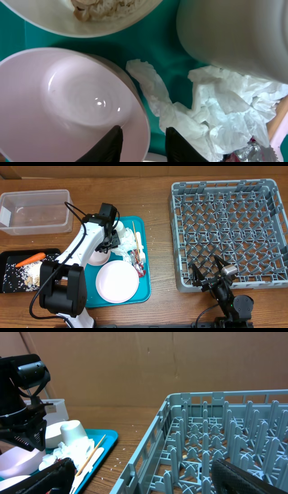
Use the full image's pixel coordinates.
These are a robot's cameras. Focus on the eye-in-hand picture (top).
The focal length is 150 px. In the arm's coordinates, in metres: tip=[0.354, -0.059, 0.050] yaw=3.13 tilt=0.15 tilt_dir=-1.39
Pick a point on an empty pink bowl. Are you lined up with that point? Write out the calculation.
Empty pink bowl: pixel (67, 103)
Where the gripper would land: (144, 100)
Offset right in the image ≈ -0.075 m
Offset up in the image ≈ -0.004 m
Image right, in the arm's axes = (cos(yaw), sin(yaw)) = (cos(3.13), sin(3.13)) = (-1.000, 0.012)
Image up, in the arm's axes = (-sin(yaw), cos(yaw)) = (-0.012, -1.000)
Move = offset right × image right + offset up × image up = -0.075 × (-1.000, 0.012) + (-0.004) × (-0.012, -1.000) = (0.075, 0.003) m
New position = tip + move = (0.354, -0.059) + (0.075, 0.003) = (0.429, -0.056) m
Distance to move = √(0.075² + 0.003²) = 0.075 m
Lined up (within 0.02 m)? 0.075 ≥ 0.02, so no
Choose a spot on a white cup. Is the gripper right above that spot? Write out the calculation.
White cup: pixel (234, 36)
Where the gripper would land: (144, 100)
Offset right in the image ≈ 0.040 m
Offset up in the image ≈ 0.060 m
Image right, in the arm's axes = (cos(yaw), sin(yaw)) = (cos(3.13), sin(3.13)) = (-1.000, 0.012)
Image up, in the arm's axes = (-sin(yaw), cos(yaw)) = (-0.012, -1.000)
Move = offset right × image right + offset up × image up = 0.040 × (-1.000, 0.012) + 0.060 × (-0.012, -1.000) = (-0.041, -0.060) m
New position = tip + move = (0.354, -0.059) + (-0.041, -0.060) = (0.313, -0.119) m
Distance to move = √((-0.041)² + (-0.060)²) = 0.073 m
Lined up (within 0.02 m)? 0.073 ≥ 0.02, so no
